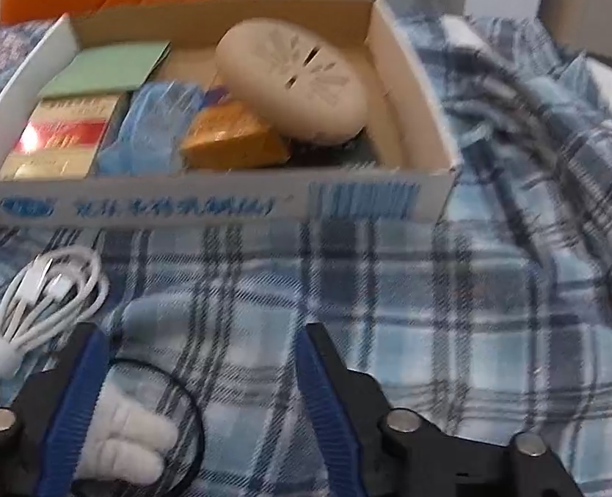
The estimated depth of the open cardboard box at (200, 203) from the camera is 0.188 meters.
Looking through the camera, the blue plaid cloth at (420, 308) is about 0.188 meters away.
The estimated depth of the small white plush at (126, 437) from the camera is 0.126 meters.
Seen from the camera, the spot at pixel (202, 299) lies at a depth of 0.171 meters.
